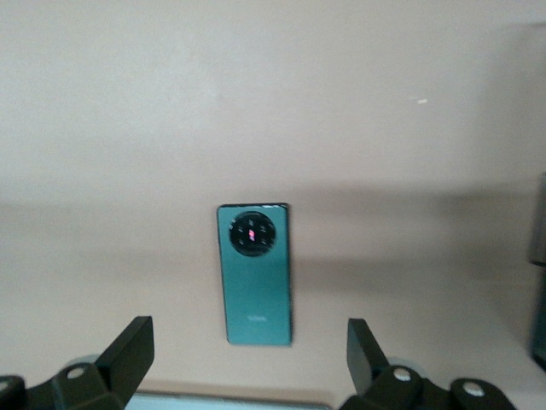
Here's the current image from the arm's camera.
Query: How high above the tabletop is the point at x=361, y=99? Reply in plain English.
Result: It's 0.000 metres up.
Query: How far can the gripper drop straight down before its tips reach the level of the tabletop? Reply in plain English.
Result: The drop is 0.177 metres.
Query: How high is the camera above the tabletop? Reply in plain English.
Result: It's 0.324 metres up.
